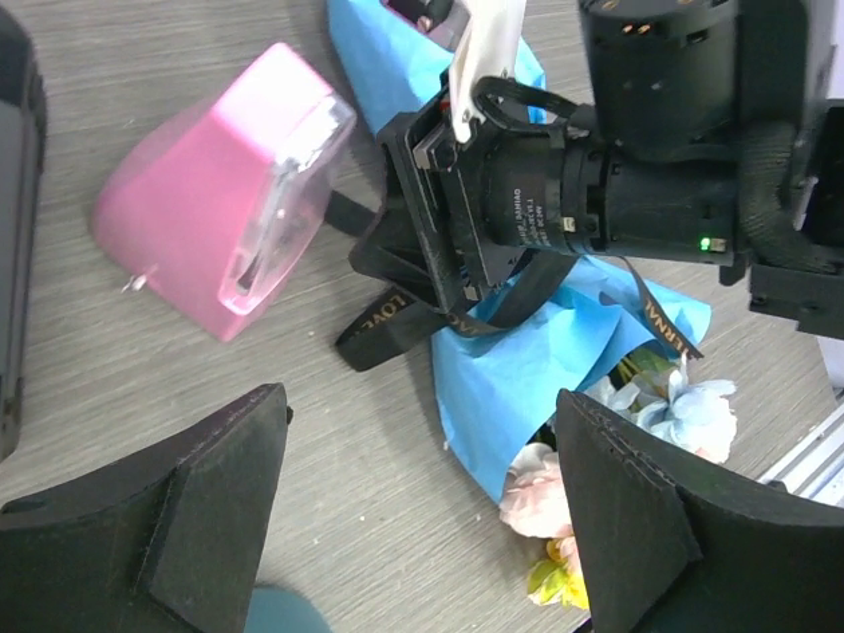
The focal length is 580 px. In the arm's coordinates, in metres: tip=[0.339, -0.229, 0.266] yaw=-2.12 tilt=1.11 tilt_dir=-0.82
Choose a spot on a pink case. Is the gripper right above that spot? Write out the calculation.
Pink case: at (213, 197)
Spot straight below the gripper: (237, 410)
Gap right in the image ≈ -0.040 m
Gap up in the image ≈ 0.079 m
Image right, in the arm's axes = (cos(yaw), sin(yaw)) = (cos(-2.12), sin(-2.12)) = (-0.522, -0.853)
Image up, in the arm's axes = (-sin(yaw), cos(yaw)) = (0.853, -0.522)
Move = gap right * image right + gap up * image up = -0.040 * (-0.522, -0.853) + 0.079 * (0.853, -0.522) = (0.088, -0.007) m
Goal = tip + move = (0.339, -0.229) + (0.088, -0.007) = (0.427, -0.236) m
Length of the move = sqrt(0.088^2 + (-0.007)^2) = 0.088 m
Lined up (within 0.02 m)? 0.088 >= 0.02, so no
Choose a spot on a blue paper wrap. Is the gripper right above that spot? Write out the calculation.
Blue paper wrap: at (501, 374)
Spot straight below the gripper: (237, 410)
Gap right in the image ≈ 0.141 m
Gap up in the image ≈ 0.021 m
Image right, in the arm's axes = (cos(yaw), sin(yaw)) = (cos(-2.12), sin(-2.12)) = (-0.522, -0.853)
Image up, in the arm's axes = (-sin(yaw), cos(yaw)) = (0.853, -0.522)
Move = gap right * image right + gap up * image up = 0.141 * (-0.522, -0.853) + 0.021 * (0.853, -0.522) = (-0.056, -0.131) m
Goal = tip + move = (0.339, -0.229) + (-0.056, -0.131) = (0.283, -0.360) m
Length of the move = sqrt((-0.056)^2 + (-0.131)^2) = 0.142 m
Lined up (within 0.02 m)? 0.142 >= 0.02, so no
